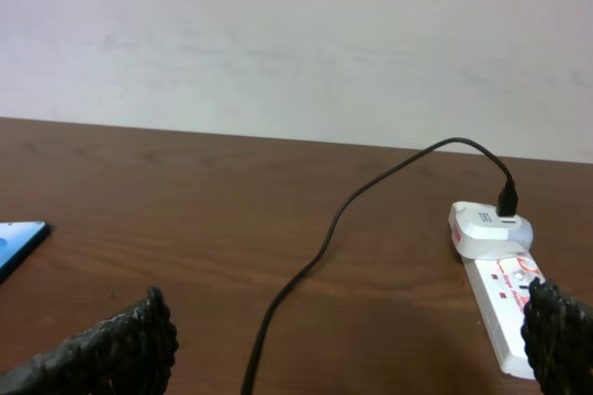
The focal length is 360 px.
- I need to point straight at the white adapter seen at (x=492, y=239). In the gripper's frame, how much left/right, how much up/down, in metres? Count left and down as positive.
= (-0.136, 0.100)
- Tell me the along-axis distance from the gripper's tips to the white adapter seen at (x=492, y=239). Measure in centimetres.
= 20.8
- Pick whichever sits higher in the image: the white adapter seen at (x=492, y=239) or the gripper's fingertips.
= the white adapter seen at (x=492, y=239)
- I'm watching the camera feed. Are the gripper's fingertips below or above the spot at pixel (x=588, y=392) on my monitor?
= above
